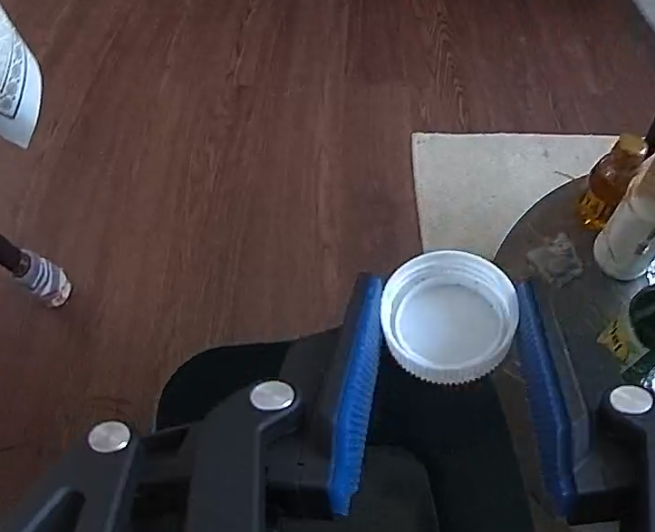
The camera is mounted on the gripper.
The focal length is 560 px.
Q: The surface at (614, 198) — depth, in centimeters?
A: 51.3 centimeters
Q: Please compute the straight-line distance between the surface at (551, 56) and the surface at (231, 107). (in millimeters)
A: 589 millimeters
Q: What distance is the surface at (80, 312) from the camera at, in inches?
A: 27.6 inches
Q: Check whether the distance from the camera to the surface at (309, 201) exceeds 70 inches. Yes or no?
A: no
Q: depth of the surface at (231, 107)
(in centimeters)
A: 87.4 centimeters
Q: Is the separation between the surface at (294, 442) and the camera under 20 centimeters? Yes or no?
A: yes
